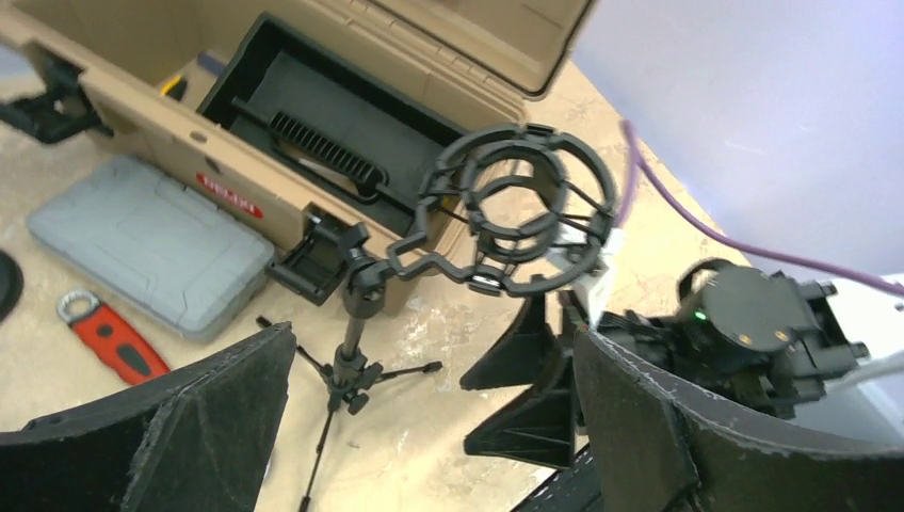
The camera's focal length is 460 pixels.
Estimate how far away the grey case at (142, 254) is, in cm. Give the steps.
Real span: about 12.2 cm
Edges: (118, 293), (186, 188)
Apparent span = sqrt((186 - 118)^2 + (293 - 188)^2) = 125 px
Depth = focal length * real span / apparent span = 460 * 12.2 / 125 = 44.9 cm
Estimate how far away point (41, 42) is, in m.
0.361
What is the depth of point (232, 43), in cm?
57.4
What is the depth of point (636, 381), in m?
0.097
